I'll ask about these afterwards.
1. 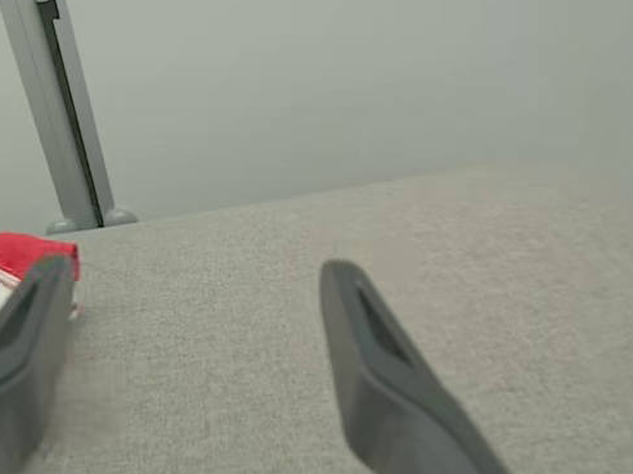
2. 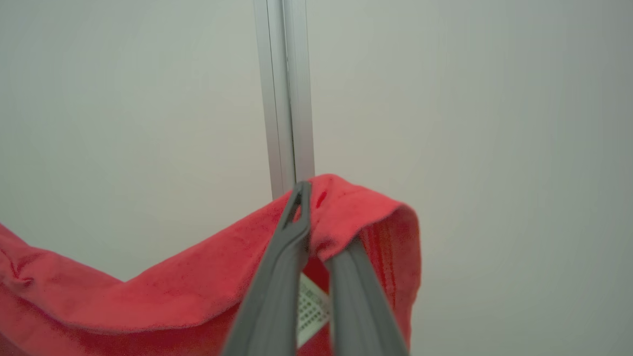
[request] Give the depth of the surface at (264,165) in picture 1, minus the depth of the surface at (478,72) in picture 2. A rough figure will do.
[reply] 0.42 meters
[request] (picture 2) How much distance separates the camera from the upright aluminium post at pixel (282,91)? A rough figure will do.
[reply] 0.38 meters
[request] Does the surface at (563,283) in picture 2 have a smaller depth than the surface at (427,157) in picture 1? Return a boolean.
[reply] true
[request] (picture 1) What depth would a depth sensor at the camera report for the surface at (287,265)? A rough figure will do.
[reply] 0.36 meters
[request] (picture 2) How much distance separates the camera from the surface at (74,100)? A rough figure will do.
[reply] 0.44 meters
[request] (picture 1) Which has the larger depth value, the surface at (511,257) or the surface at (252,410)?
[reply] the surface at (511,257)
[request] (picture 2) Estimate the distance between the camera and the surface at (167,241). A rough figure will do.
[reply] 0.46 meters
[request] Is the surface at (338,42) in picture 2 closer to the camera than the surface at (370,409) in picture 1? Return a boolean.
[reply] false
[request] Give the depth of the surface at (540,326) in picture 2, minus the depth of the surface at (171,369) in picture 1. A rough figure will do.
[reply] 0.09 meters
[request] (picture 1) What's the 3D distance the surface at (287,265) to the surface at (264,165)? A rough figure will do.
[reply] 0.38 meters
